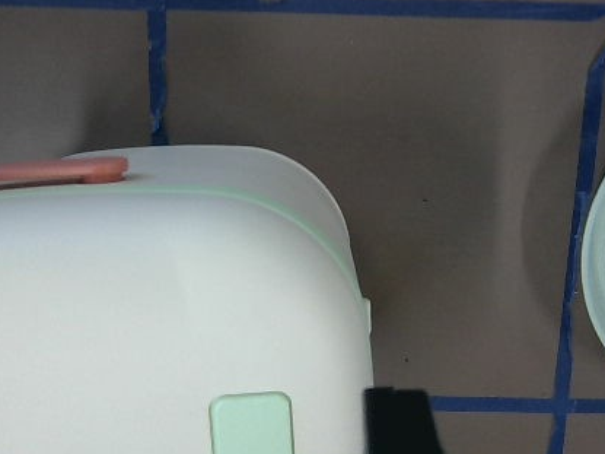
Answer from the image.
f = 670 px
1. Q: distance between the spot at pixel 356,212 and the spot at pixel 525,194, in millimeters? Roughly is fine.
99
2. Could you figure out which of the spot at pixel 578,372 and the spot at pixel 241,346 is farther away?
spot at pixel 578,372
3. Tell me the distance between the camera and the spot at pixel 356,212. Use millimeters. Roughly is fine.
391
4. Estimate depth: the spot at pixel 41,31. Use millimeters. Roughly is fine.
372
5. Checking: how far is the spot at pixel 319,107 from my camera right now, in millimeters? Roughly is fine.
375
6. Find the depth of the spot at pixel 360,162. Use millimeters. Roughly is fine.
383
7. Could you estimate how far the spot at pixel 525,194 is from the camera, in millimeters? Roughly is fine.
384
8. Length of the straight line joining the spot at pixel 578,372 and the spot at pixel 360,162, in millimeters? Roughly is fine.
189
